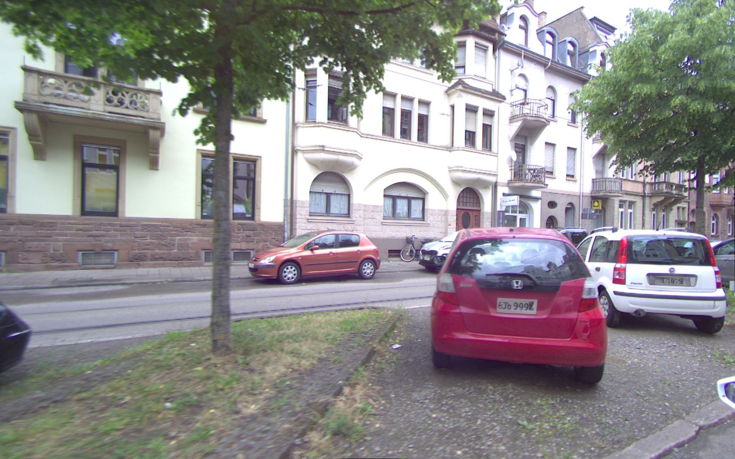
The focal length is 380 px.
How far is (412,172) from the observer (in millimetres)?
18062

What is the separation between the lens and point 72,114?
10.9m

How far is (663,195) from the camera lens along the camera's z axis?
1169 inches

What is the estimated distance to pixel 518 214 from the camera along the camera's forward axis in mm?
24528

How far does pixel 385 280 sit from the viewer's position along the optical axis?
10700mm

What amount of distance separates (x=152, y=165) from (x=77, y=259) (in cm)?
359

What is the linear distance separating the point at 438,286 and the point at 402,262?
471 inches

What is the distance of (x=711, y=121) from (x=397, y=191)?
457 inches

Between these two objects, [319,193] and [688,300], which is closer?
[688,300]

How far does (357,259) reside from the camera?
11964mm

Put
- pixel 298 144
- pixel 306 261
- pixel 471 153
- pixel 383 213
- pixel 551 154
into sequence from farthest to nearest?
1. pixel 551 154
2. pixel 471 153
3. pixel 383 213
4. pixel 298 144
5. pixel 306 261

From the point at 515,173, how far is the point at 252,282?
15.9 m

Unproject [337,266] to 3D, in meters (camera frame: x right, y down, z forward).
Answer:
(-1.00, 1.00, 11.50)

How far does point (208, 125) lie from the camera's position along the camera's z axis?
4035 millimetres

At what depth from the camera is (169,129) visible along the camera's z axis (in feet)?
42.3

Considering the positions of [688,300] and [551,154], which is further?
[551,154]

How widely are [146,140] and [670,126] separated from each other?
47.6 feet

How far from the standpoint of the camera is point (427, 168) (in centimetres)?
1827

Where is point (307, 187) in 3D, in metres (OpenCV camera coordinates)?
(-2.60, -1.76, 15.64)

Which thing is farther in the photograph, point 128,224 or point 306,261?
point 128,224

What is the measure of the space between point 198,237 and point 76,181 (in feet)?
12.6

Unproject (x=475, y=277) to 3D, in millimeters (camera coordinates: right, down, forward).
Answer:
(1015, 419, 3643)

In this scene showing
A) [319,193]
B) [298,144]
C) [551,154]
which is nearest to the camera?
[298,144]
